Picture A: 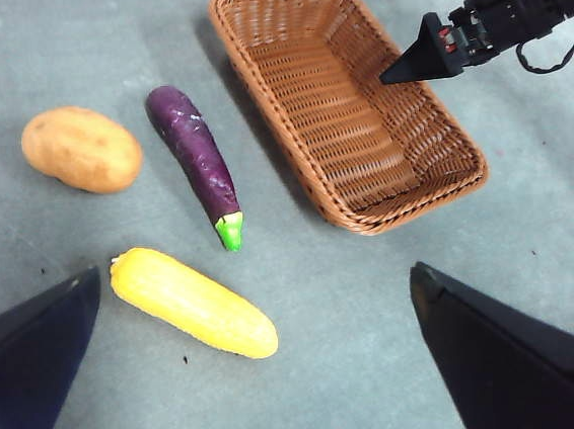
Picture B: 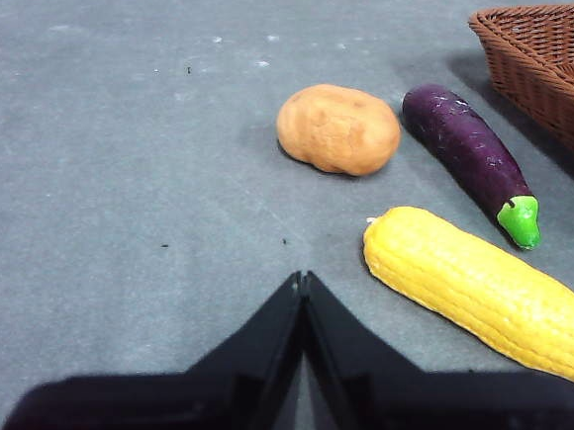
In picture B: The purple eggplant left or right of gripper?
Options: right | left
right

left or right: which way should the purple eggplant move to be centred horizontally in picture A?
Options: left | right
right

